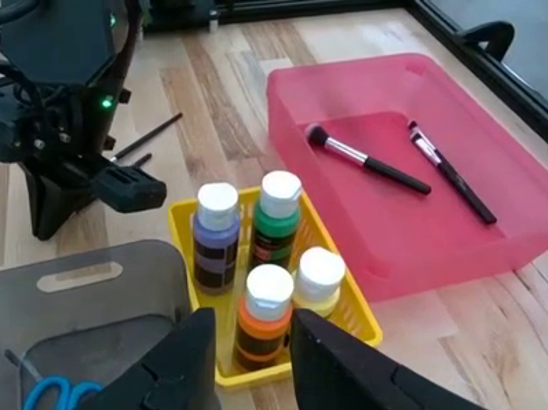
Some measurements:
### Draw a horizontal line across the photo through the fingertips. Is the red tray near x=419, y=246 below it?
no

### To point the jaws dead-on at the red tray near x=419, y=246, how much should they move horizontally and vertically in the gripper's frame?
right: 0.177 m and down: 0.086 m

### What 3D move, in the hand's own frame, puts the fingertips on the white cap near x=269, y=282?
right: 0.021 m, down: 0.053 m and forward: 0.137 m

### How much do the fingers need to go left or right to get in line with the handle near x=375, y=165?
right: 0.153 m

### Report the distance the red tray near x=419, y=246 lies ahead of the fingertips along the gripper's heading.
about 0.286 m

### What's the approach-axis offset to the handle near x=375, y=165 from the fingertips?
about 0.359 m

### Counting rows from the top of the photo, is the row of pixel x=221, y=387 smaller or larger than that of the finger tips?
larger

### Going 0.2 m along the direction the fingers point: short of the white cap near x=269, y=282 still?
no

